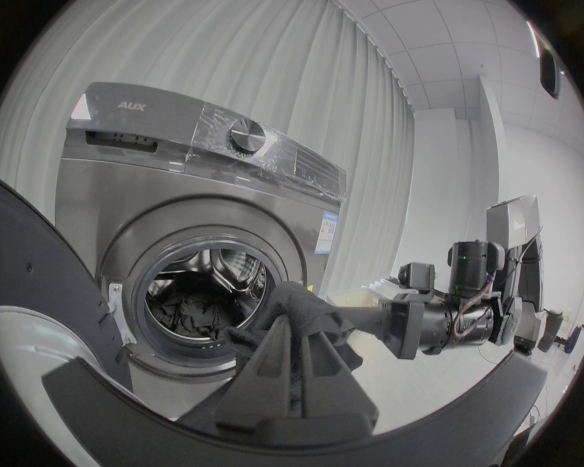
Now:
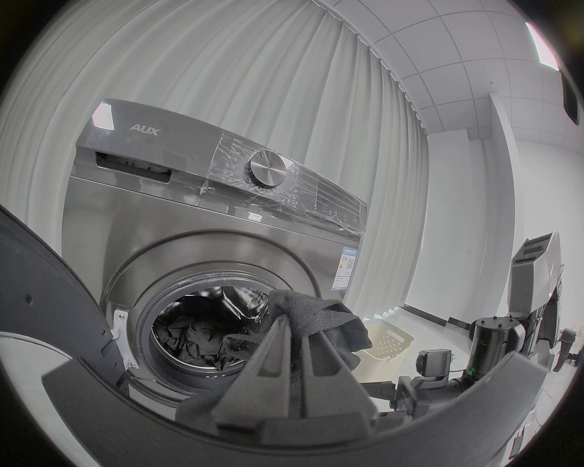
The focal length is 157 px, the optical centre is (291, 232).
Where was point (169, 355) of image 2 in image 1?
[165, 328]
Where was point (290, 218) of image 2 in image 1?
[272, 182]
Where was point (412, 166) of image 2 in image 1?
[397, 141]
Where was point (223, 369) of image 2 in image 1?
[218, 338]
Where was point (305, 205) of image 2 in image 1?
[285, 169]
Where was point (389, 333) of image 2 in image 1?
[375, 301]
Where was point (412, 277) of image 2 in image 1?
[396, 249]
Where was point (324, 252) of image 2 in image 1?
[306, 216]
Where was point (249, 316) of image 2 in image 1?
[240, 288]
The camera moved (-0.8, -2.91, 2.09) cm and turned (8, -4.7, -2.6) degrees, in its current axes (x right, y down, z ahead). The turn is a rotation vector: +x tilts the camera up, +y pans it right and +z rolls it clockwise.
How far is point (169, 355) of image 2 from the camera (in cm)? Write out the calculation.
Same point in image 1: (165, 328)
Lens distortion: too large to triangulate
Depth by eye ≈ 24.7 cm
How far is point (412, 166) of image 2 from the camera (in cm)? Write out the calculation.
Same point in image 1: (397, 141)
Lens distortion: too large to triangulate
Depth by eye ≈ 146.0 cm
